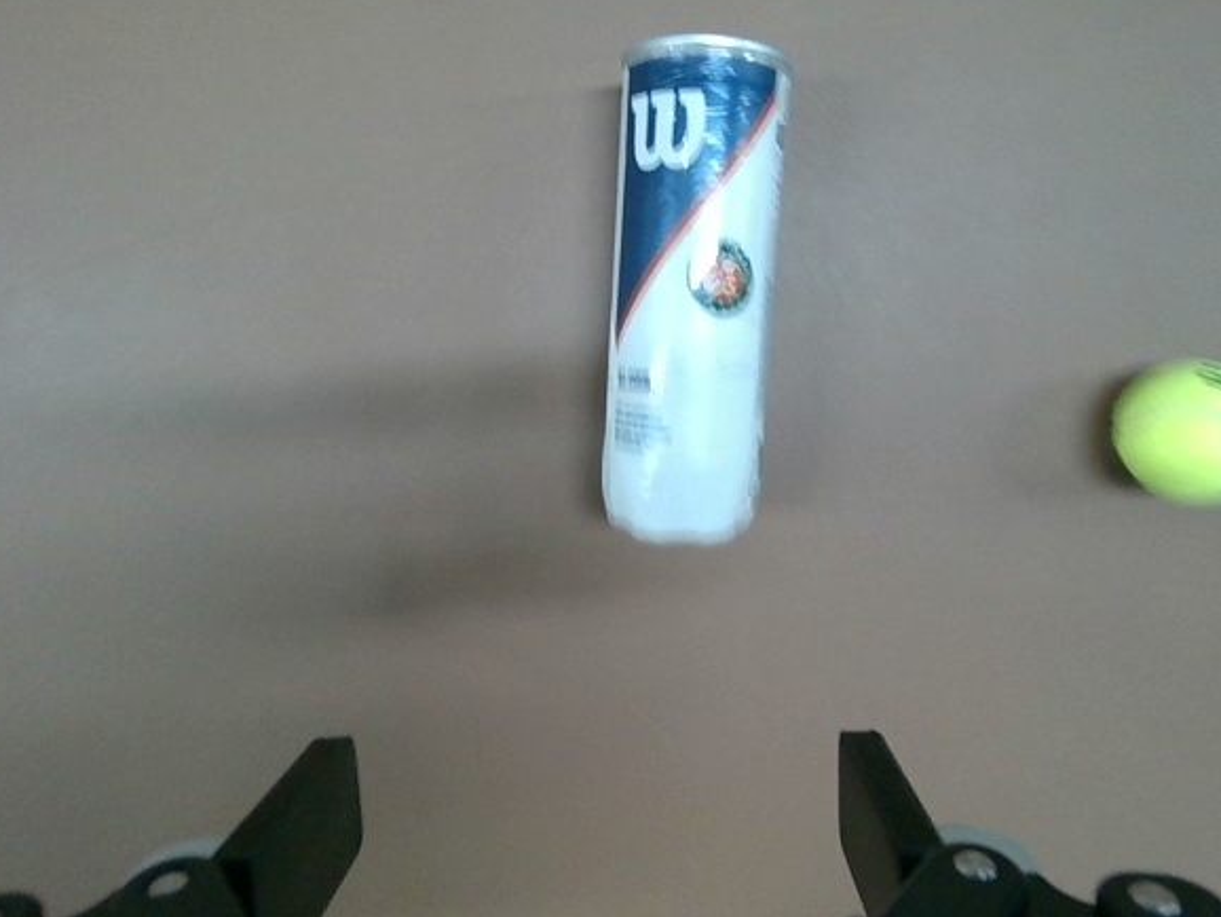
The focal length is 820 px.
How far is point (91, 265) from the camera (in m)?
0.396
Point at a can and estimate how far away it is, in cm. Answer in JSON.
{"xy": [693, 282], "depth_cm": 34.7}
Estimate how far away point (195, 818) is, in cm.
44.4
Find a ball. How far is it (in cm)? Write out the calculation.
Location: (1198, 432)
Edges: (1197, 360), (1197, 506)
Size in pixels = 506 - 360 = 146 px
True size ≈ 7.0 cm
Depth = focal length × true size / size in pixels = 820 × 7.0 / 146 = 39.3 cm
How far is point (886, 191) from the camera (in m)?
0.398
